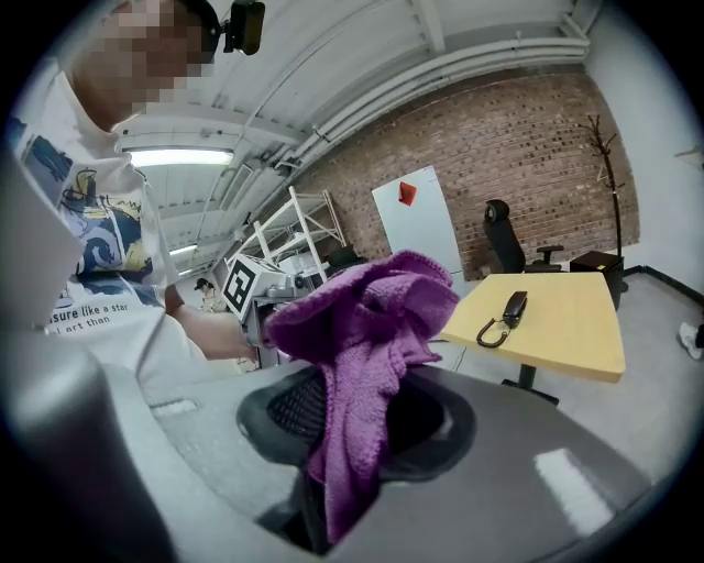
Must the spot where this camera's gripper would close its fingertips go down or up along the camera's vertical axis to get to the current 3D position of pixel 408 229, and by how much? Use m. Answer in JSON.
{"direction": "up", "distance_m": 0.425}

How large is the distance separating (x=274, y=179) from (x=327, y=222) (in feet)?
3.475

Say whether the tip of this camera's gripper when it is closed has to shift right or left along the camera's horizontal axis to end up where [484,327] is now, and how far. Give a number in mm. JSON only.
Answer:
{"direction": "right", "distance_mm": 395}

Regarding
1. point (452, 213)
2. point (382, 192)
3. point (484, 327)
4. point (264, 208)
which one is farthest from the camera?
point (264, 208)

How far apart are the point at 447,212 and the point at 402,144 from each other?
105.9 cm

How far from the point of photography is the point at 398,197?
3.787 feet

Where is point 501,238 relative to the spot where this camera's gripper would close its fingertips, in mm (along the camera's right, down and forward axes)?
(1066, -347, 867)

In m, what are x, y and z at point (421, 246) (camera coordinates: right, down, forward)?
(0.498, -0.238, 1.204)

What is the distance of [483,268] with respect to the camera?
149.1 centimetres

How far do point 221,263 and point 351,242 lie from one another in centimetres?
459.9

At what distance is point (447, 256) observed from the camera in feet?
3.737

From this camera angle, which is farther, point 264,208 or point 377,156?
point 264,208

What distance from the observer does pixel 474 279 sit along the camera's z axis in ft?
5.158

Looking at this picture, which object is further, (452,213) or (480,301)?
(452,213)

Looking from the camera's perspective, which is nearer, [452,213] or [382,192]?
[382,192]

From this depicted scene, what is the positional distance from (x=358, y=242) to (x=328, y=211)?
0.593 metres

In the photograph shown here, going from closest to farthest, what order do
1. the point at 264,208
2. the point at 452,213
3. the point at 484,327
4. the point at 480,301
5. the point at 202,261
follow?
the point at 484,327 < the point at 480,301 < the point at 452,213 < the point at 264,208 < the point at 202,261

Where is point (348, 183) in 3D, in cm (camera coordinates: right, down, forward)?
(-10.0, -118.5, 190.7)

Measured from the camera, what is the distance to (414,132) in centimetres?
135.0

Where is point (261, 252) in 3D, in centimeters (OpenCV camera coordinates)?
(-199.8, -54.4, 320.9)

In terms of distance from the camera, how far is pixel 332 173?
1953 millimetres

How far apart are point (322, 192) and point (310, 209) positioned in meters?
0.286

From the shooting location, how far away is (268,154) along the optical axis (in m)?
1.828

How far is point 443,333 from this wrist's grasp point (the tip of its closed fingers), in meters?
0.542

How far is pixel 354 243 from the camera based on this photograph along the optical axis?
2.152 metres

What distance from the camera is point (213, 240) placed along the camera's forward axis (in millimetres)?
3478

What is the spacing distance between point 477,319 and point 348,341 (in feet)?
1.996
